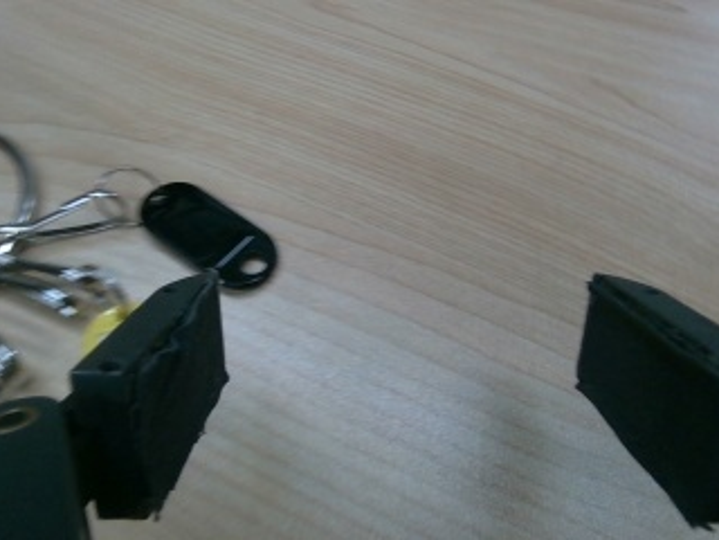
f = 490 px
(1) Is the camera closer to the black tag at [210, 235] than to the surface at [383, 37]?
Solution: Yes
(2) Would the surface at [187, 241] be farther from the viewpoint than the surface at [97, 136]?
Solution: No
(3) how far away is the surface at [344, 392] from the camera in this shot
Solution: 12.4 cm
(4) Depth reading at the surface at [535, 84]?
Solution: 17.7 cm
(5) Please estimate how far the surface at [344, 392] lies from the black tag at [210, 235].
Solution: 6.0 cm
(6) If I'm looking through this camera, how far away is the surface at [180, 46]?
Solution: 18.9 cm
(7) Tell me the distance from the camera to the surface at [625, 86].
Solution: 17.6 cm
